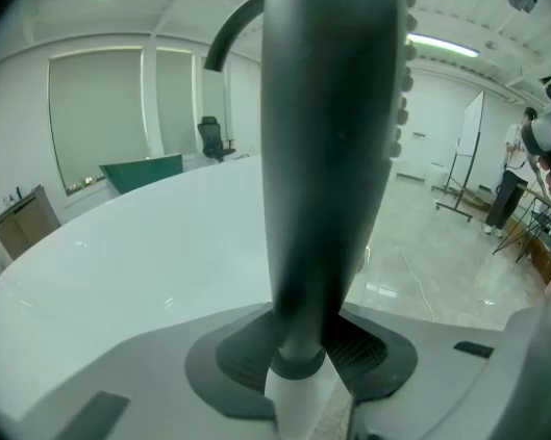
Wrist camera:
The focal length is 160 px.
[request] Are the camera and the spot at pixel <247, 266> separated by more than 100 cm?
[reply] No
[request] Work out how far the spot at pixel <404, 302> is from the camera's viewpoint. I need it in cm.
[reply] 66.3 cm
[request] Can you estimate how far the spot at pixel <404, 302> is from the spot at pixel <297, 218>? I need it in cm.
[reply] 101.2 cm
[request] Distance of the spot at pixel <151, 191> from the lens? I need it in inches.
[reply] 21.4 in
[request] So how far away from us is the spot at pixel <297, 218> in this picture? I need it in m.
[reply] 0.128 m
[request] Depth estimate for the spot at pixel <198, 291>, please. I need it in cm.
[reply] 66.2 cm
